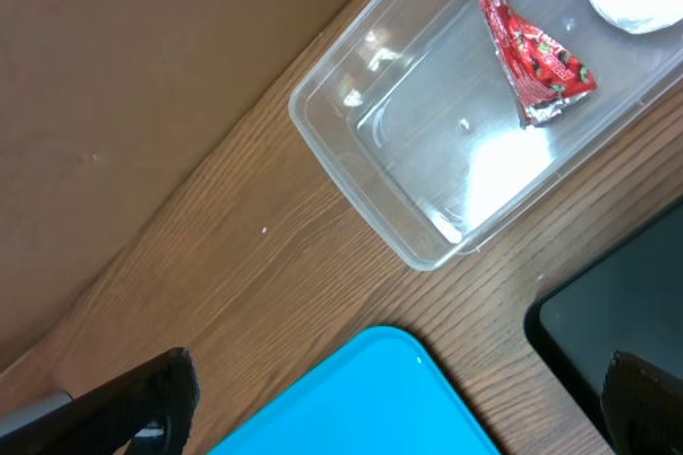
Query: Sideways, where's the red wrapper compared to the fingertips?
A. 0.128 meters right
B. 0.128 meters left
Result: A
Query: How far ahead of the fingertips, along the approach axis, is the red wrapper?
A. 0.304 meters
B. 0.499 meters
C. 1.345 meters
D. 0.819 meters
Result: A
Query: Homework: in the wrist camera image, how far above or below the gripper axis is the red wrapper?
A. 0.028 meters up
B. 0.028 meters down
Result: A
